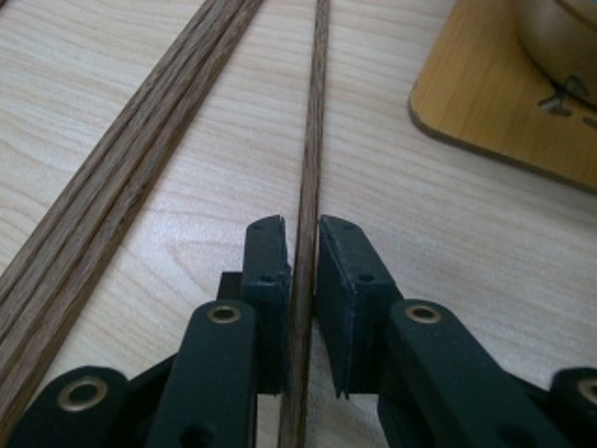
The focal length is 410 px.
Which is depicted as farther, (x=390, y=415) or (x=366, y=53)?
(x=366, y=53)

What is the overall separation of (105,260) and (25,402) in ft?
0.14

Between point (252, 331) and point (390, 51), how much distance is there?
0.13 m

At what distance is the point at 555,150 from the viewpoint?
0.13 meters

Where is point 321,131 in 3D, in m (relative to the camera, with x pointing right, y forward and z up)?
(0.008, 0.137, 0.031)

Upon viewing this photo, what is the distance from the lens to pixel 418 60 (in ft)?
0.49

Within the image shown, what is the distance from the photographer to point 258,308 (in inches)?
2.92

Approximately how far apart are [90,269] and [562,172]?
0.14 m

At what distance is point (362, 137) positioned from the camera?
5.38 inches

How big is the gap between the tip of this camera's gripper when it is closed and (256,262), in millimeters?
33

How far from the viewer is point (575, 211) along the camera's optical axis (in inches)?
4.93

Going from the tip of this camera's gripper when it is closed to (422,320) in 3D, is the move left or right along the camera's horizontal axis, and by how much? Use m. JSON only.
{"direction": "right", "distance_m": 0.021}

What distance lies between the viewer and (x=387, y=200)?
0.13 meters

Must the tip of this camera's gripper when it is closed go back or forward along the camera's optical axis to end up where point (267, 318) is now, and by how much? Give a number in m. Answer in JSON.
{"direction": "back", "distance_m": 0.038}

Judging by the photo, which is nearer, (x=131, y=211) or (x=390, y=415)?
(x=390, y=415)

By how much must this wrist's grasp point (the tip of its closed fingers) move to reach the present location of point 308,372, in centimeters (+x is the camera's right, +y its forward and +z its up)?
(0.3, -2.4, -2.6)

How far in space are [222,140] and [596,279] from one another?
0.383ft

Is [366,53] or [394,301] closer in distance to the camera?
[394,301]

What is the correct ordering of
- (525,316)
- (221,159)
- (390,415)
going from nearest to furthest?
(390,415)
(525,316)
(221,159)

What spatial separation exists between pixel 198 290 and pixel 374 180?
2.50 inches

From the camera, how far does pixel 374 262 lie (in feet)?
0.26

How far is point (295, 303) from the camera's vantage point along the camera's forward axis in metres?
0.10

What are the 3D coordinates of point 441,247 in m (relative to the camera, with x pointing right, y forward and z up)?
(0.041, 0.121, -0.007)

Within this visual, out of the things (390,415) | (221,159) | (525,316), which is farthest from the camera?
(221,159)

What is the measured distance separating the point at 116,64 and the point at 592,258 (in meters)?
0.17

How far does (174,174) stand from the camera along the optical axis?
0.13 m

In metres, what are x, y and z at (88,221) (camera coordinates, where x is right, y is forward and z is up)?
(-0.065, 0.121, 0.001)
